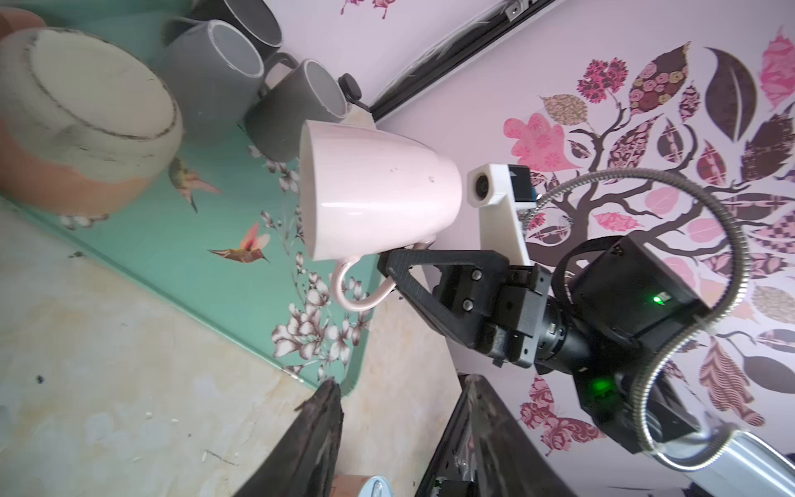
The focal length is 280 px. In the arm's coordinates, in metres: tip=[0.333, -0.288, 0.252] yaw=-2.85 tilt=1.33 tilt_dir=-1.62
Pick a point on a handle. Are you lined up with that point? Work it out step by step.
Handle: pixel (338, 282)
Going straight down, the gripper lands at: (128, 444)
Error right in the picture: about 0.019 m
Error up in the picture: about 0.073 m
Picture right, in the arm's axes = (cos(yaw), sin(yaw)) = (cos(-2.85), sin(-2.85)) = (-0.958, -0.287)
Picture up, in the arm's axes = (-sin(yaw), cos(yaw)) = (0.287, -0.958)
Move = error right * picture right + error up * picture up = 0.019 * (-0.958, -0.287) + 0.073 * (0.287, -0.958) = (0.003, -0.075) m
Goal = tip + move = (0.333, -0.288) + (0.003, -0.075) = (0.336, -0.363) m
Distance to move = sqrt(0.003^2 + (-0.075)^2) = 0.075 m
Lined up (within 0.02 m)? 0.075 >= 0.02, so no
